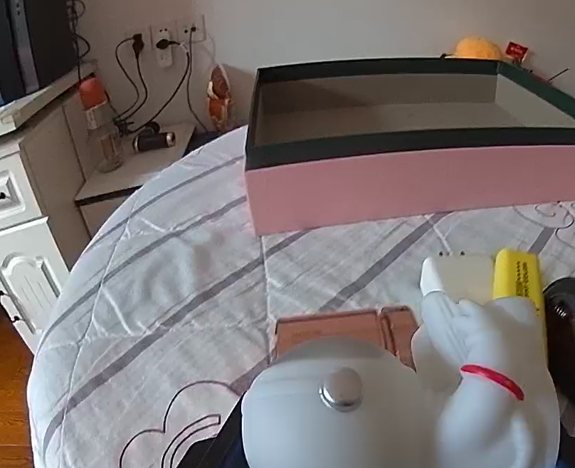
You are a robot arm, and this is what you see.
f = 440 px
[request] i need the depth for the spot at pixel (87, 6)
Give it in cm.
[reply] 116
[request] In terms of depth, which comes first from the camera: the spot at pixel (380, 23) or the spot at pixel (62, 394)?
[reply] spot at pixel (62, 394)
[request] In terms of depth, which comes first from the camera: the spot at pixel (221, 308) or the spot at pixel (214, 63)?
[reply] spot at pixel (221, 308)
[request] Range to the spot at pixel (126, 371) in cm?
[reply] 20
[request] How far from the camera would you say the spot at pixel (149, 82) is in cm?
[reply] 130
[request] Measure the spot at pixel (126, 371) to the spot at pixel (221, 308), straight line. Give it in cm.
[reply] 6
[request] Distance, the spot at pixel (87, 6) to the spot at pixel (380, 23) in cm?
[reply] 94
